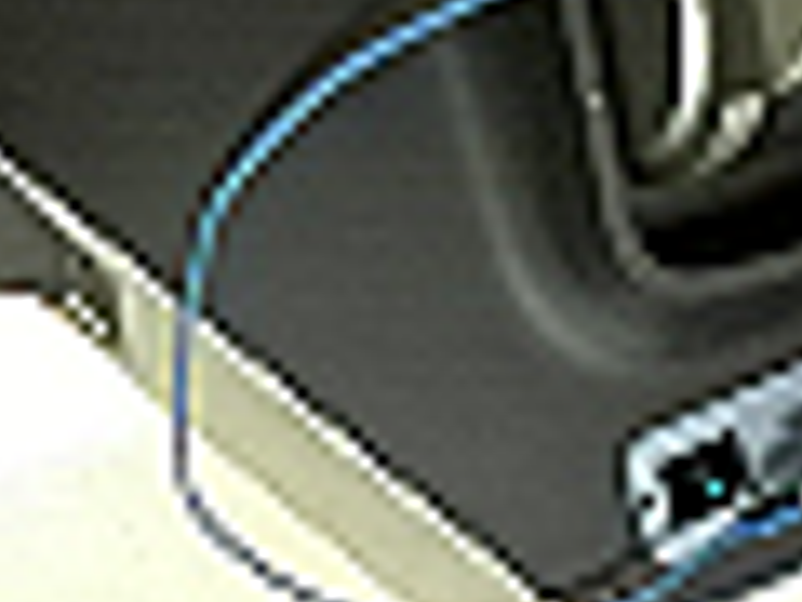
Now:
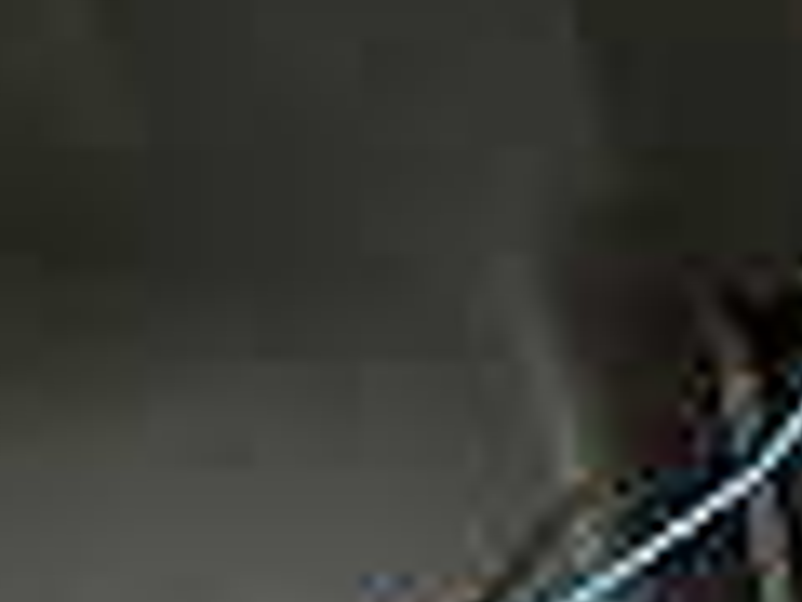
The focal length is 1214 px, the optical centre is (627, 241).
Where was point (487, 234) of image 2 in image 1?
out of view
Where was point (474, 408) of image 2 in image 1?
out of view
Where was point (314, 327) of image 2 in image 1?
out of view
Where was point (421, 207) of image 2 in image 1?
out of view
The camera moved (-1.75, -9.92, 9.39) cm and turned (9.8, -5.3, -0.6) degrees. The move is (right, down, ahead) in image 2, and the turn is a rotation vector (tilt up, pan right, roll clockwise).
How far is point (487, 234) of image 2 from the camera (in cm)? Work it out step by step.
Same point in image 1: out of view, so can't triangulate
Depth by eye ≈ 34.6 cm
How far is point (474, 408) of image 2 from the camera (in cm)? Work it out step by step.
Same point in image 1: out of view, so can't triangulate
Depth by eye ≈ 33.6 cm
